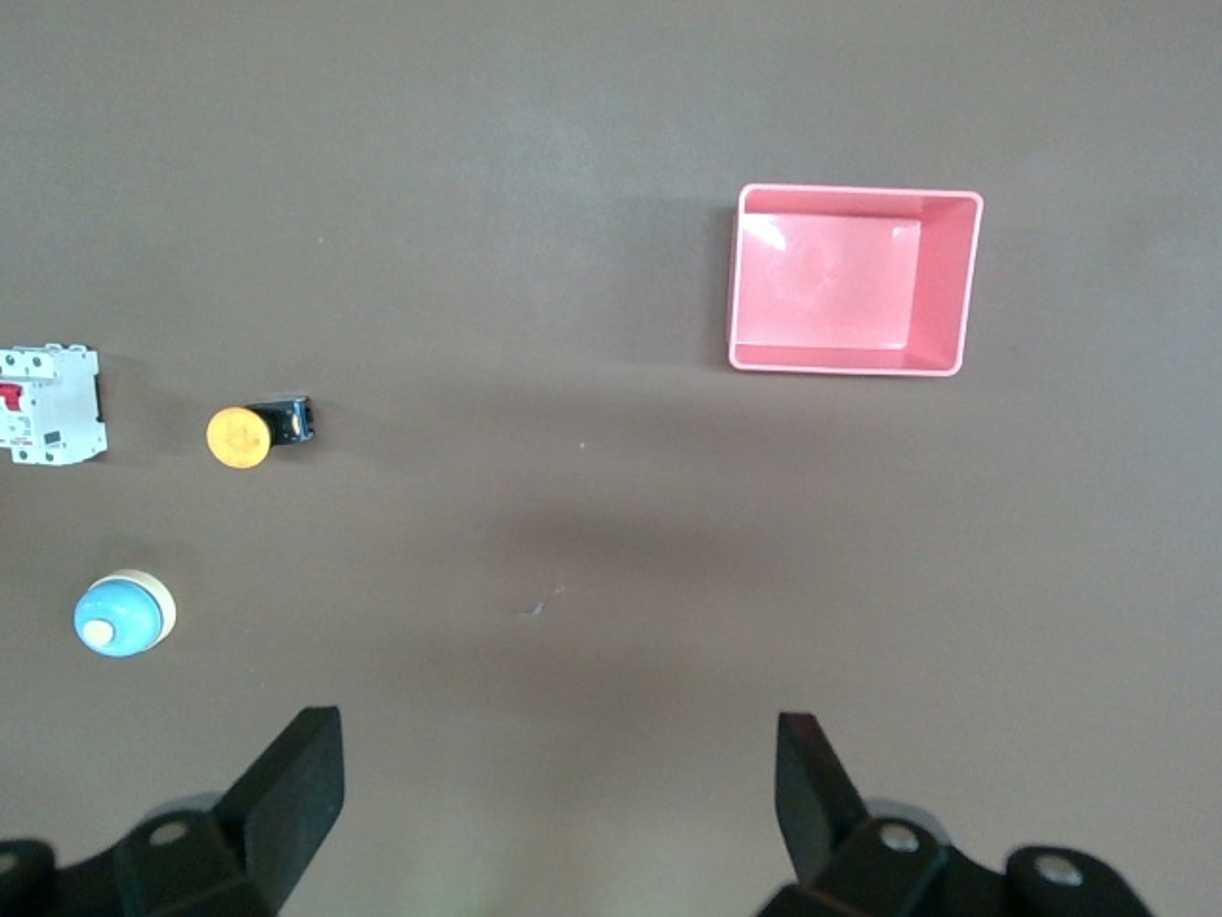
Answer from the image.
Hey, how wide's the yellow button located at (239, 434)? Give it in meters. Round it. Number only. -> 0.04
